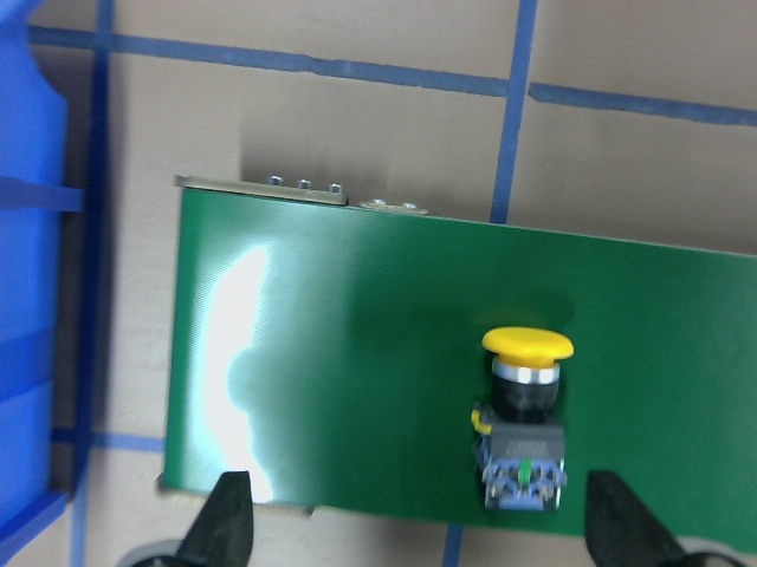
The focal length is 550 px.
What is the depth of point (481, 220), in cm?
32.7
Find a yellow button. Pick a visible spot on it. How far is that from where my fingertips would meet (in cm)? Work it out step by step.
Where the fingertips would meet: at (424, 482), depth ≈ 16.0 cm
Yellow button: at (529, 347), depth ≈ 25.4 cm
Forward = object depth - fingertip depth = 25.4 - 16.0 = 9.4 cm
Right of the fingertips ≈ 5.6 cm
Down from the fingertips ≈ -2.9 cm
Distance = √(forward² + right² + down²) = √(9.4² + 5.6² + (-2.9)²) = 11.3 cm
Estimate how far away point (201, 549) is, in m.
0.110
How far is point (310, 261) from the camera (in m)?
0.263
